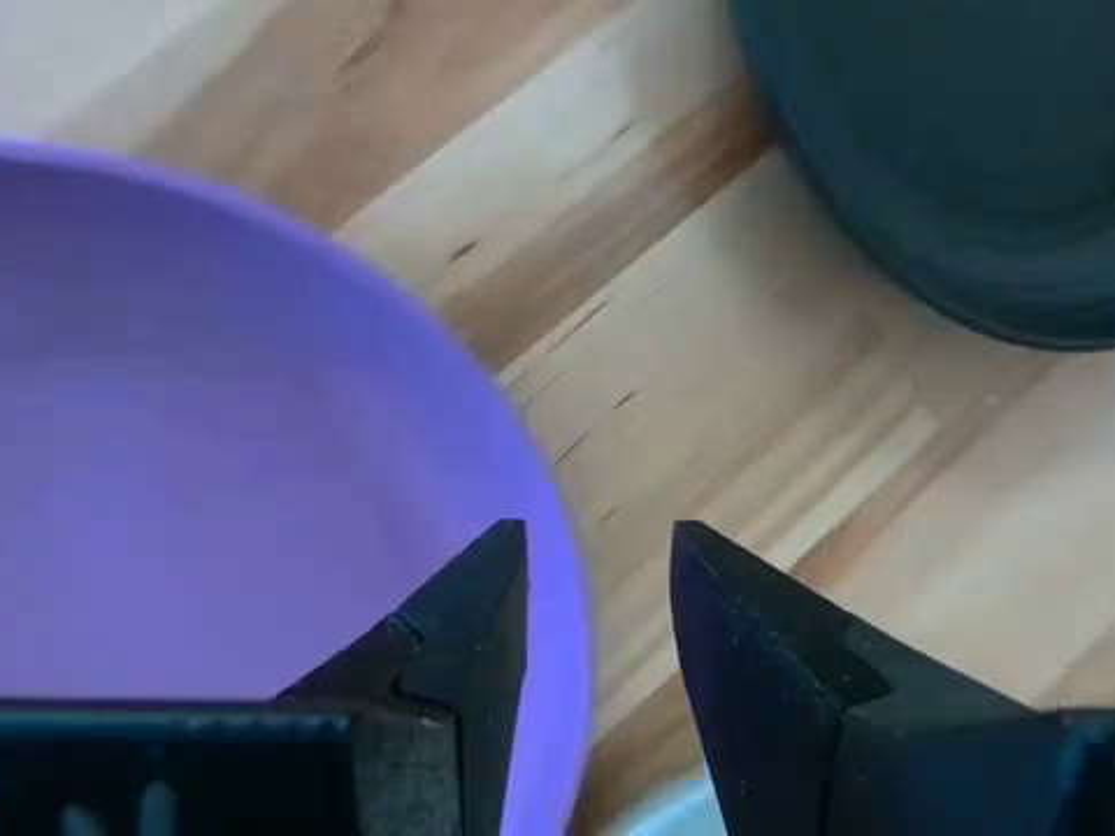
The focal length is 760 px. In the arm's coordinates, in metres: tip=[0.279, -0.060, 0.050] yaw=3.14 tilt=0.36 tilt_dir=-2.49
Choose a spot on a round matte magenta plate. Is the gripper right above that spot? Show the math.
Round matte magenta plate: at (156, 442)
Going straight down, the gripper lands at: (526, 488)
Error right in the image ≈ -0.071 m
Error up in the image ≈ 0.011 m
Image right, in the arm's axes = (cos(yaw), sin(yaw)) = (cos(3.14), sin(3.14)) = (-1.000, 0.002)
Image up, in the arm's axes = (-sin(yaw), cos(yaw)) = (-0.002, -1.000)
Move = error right × image right + error up × image up = -0.071 × (-1.000, 0.002) + 0.011 × (-0.002, -1.000) = (0.071, -0.011) m
Target = tip + move = (0.279, -0.060) + (0.071, -0.011) = (0.350, -0.071) m
Length of the move = √(0.071² + (-0.011)²) = 0.072 m
Lined up (within 0.02 m)? 0.072 ≥ 0.02, so no
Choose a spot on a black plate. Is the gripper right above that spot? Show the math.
Black plate: at (1034, 138)
Going straight down, the gripper lands at: (526, 488)
Error right in the image ≈ 0.133 m
Error up in the image ≈ 0.079 m
Image right, in the arm's axes = (cos(yaw), sin(yaw)) = (cos(3.14), sin(3.14)) = (-1.000, 0.002)
Image up, in the arm's axes = (-sin(yaw), cos(yaw)) = (-0.002, -1.000)
Move = error right × image right + error up × image up = 0.133 × (-1.000, 0.002) + 0.079 × (-0.002, -1.000) = (-0.133, -0.079) m
Target = tip + move = (0.279, -0.060) + (-0.133, -0.079) = (0.146, -0.139) m
Length of the move = √((-0.133)² + (-0.079)²) = 0.155 m
Lined up (within 0.02 m)? 0.155 ≥ 0.02, so no
